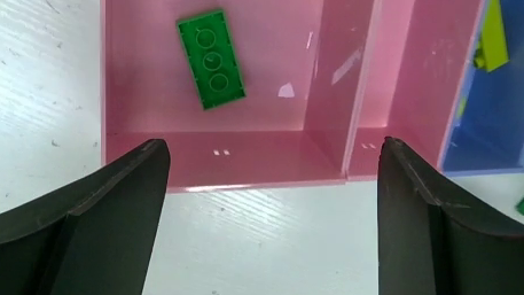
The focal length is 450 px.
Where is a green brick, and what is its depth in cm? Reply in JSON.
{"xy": [204, 32], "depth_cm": 29.3}
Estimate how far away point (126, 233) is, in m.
0.116
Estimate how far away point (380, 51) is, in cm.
34.8
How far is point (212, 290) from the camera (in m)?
0.387
